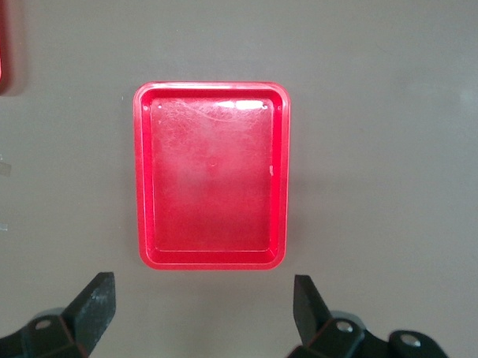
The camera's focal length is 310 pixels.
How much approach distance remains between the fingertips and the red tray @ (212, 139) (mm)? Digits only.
396

